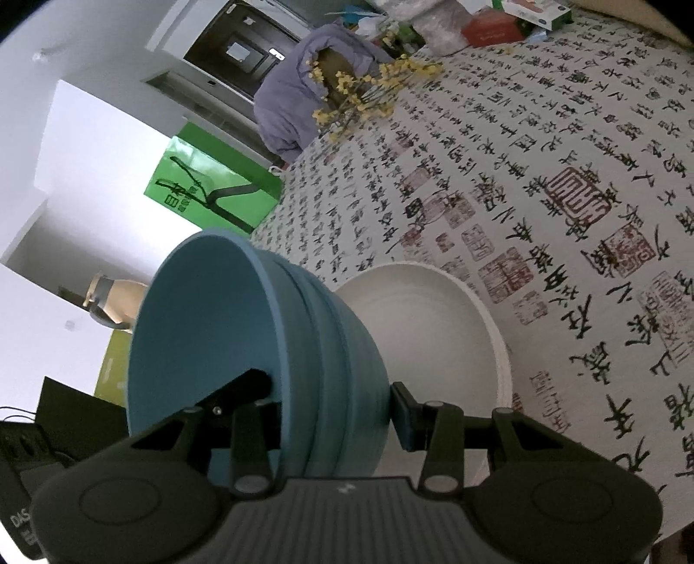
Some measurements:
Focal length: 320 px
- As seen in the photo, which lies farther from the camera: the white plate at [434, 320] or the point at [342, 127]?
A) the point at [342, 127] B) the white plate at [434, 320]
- A
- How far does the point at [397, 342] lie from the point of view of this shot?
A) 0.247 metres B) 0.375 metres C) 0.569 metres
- A
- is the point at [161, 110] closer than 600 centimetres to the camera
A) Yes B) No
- A
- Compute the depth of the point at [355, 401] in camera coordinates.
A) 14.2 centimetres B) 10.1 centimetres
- B
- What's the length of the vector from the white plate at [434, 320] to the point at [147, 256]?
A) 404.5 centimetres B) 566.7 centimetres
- A
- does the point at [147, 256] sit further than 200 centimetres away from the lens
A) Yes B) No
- A
